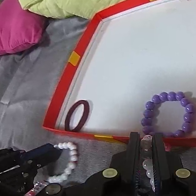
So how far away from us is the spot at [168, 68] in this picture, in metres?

about 0.205 metres

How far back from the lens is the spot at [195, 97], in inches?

about 6.4 inches

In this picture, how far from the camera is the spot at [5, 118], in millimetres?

about 466 millimetres

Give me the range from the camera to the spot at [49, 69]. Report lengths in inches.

about 17.3 inches

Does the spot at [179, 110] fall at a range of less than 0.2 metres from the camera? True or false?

true

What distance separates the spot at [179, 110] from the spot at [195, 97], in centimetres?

about 2.1 centimetres

